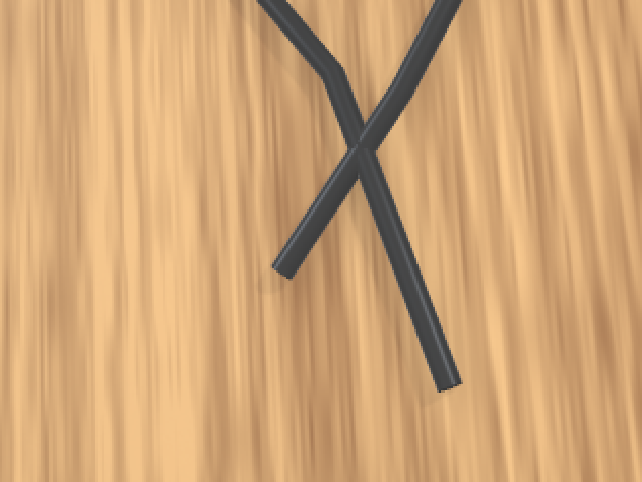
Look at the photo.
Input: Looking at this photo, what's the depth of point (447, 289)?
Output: Approx. 0.160m.
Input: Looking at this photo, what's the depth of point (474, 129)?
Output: Approx. 0.163m.
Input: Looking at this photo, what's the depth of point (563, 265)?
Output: Approx. 0.156m.
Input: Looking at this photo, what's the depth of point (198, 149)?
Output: Approx. 0.176m.
